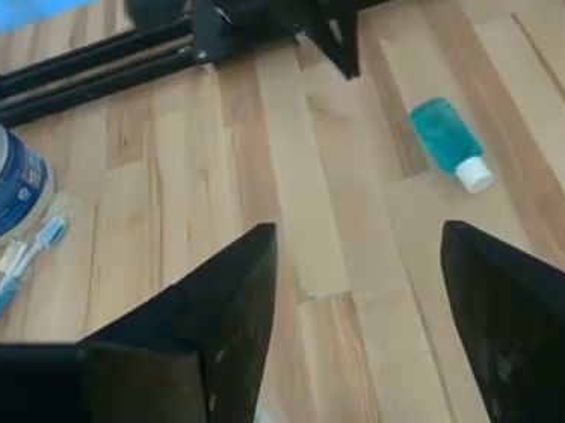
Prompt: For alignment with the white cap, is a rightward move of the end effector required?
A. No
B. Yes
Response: B.

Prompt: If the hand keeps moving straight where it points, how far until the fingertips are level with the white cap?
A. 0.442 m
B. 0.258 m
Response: B.

